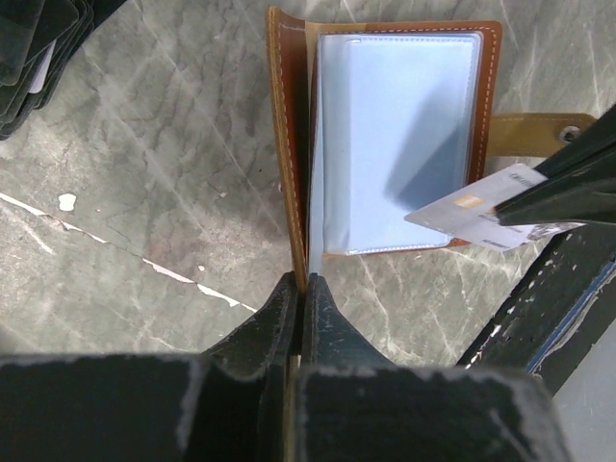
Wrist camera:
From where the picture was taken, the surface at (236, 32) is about 0.165 m away.
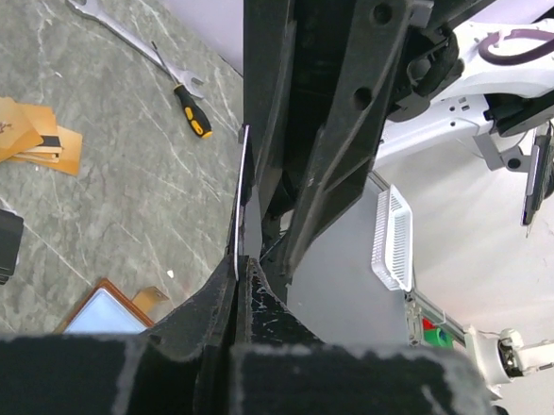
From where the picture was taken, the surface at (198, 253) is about 0.520 m away.
